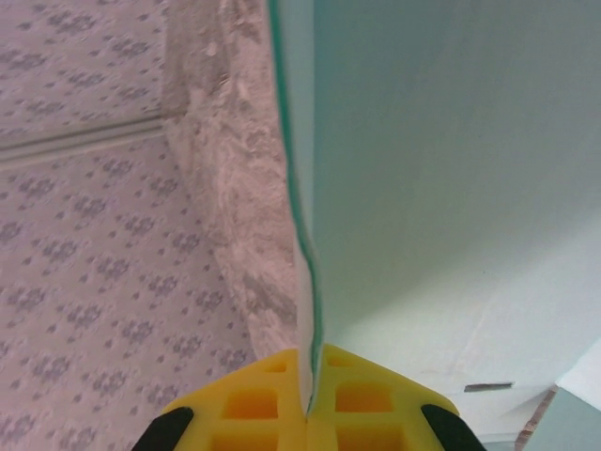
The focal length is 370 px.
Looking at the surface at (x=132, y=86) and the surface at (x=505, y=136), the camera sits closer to the surface at (x=505, y=136).
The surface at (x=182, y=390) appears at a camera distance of 0.62 m.
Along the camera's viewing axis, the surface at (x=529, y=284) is 0.11 m out.
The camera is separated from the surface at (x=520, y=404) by 0.13 m.
